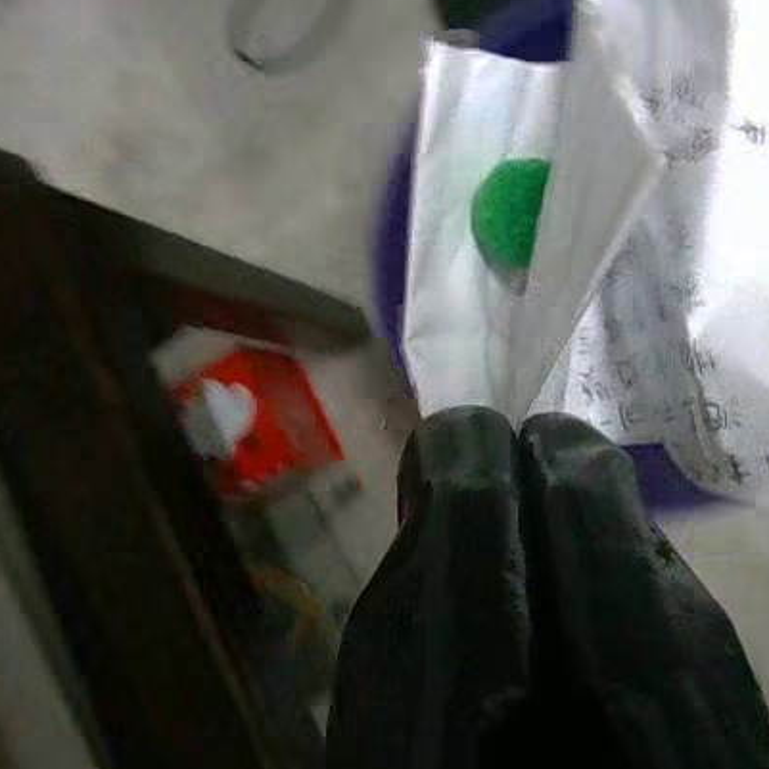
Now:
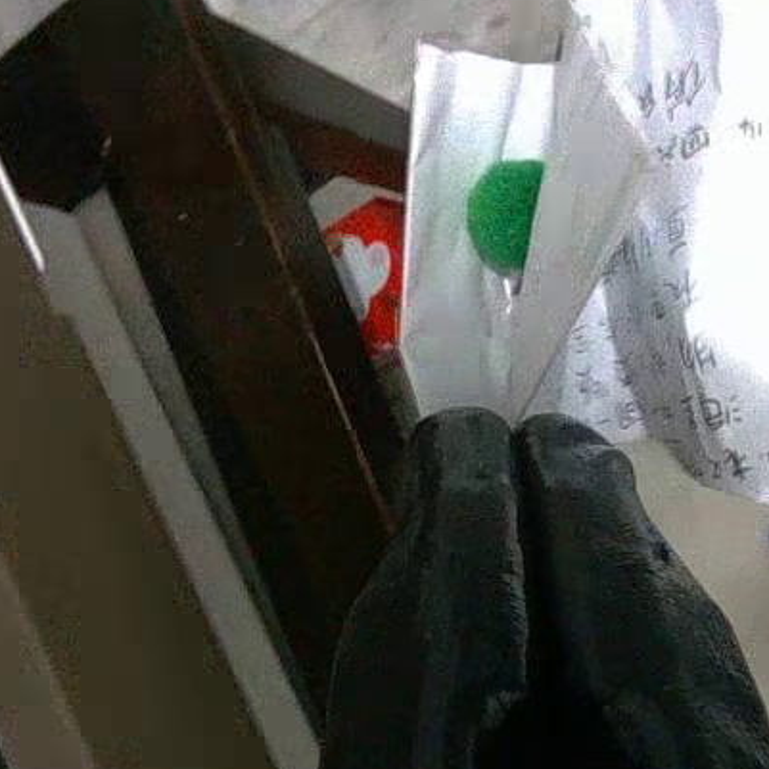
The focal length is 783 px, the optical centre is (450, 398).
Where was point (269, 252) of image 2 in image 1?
[103, 398]
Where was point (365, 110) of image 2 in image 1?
[213, 268]
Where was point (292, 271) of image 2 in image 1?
[125, 414]
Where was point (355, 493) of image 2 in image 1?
[188, 618]
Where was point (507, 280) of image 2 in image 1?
moved
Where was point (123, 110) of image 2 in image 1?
out of view
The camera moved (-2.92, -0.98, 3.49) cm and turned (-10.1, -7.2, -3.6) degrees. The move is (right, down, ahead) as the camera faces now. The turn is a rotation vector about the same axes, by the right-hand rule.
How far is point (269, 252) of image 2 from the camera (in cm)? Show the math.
Match in image 1: (103, 398)
Lens distortion: small
Corrected for the turn = (103, 398) rotated by (10.1, 7.2, 3.6) degrees = (215, 243)
Shift in x = 215 - 269 = -54 px
Pixels from centre = 215 - 450 = -235 px
Depth = (focal length · move right - pixels from centre · move ahead) / shift = (783 · (-2.92) - (-235) · 3.49) / (-54) = (-2286.36 - (-820.15)) / (-54) = -1466.21 / (-54) = 27.2 cm
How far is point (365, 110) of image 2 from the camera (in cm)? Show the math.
Match in image 1: (213, 268)
Lens distortion: small
Corrected for the turn = (213, 268) rotated by (10.1, 7.2, 3.6) degrees = (322, 114)
Shift in x = 322 - 365 = -43 px
Pixels from centre = 322 - 450 = -128 px
Depth = (focal length · move right - pixels from centre · move ahead) / shift = (783 · (-2.92) - (-128) · 3.49) / (-43) = (-2286.36 - (-446.72)) / (-43) = -1839.64 / (-43) = 42.8 cm
